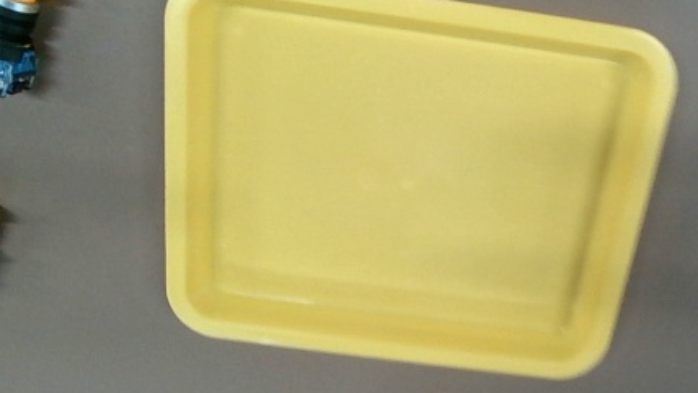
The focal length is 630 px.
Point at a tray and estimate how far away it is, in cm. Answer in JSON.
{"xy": [408, 173], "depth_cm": 45.9}
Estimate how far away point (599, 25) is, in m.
0.41
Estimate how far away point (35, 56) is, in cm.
42.4
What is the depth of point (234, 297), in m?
0.49
